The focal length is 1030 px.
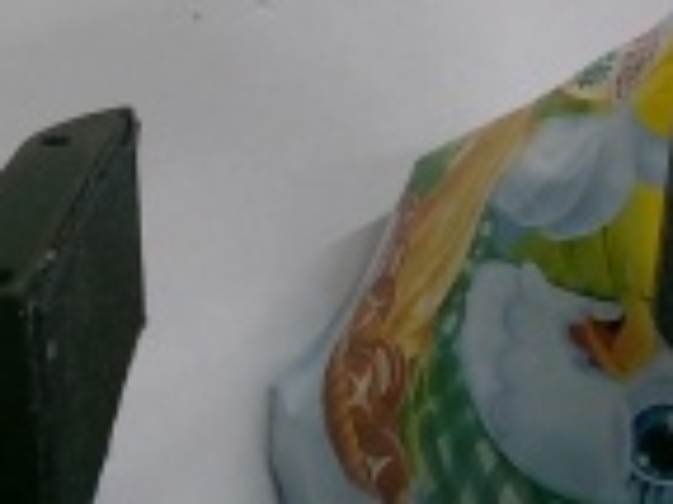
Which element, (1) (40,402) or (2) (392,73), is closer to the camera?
(1) (40,402)

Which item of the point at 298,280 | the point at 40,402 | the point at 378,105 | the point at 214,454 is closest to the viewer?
the point at 40,402

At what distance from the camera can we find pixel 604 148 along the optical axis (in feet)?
0.487

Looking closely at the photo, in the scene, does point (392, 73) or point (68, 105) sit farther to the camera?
point (392, 73)

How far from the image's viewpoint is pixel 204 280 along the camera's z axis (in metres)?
0.204

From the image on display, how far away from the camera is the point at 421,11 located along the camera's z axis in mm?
255

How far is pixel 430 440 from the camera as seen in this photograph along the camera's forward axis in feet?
0.509

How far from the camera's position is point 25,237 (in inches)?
3.06

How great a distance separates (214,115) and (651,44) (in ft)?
0.310

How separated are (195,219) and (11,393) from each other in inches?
5.32

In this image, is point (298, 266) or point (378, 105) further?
point (378, 105)

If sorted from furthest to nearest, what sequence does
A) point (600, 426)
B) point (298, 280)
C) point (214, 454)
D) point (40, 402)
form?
point (298, 280)
point (214, 454)
point (600, 426)
point (40, 402)

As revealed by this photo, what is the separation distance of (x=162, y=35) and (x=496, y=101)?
0.290 feet

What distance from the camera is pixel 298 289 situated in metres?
0.213

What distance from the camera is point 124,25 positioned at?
21.1 centimetres

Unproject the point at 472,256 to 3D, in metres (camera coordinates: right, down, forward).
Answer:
(0.021, 0.001, 0.160)

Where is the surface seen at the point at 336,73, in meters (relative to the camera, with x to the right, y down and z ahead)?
(0.000, -0.042, 0.235)

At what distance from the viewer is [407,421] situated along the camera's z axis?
161 mm

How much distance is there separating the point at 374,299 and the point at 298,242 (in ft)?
0.125

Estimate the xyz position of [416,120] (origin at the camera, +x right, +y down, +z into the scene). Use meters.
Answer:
(0.019, -0.032, 0.242)

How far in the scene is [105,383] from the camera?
9.0cm

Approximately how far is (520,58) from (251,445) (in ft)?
0.421

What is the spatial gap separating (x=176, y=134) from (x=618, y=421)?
4.41 inches
